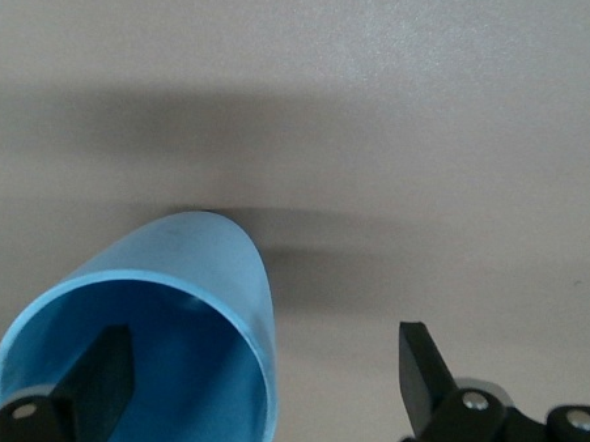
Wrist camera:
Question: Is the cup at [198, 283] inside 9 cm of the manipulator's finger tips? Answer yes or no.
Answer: yes

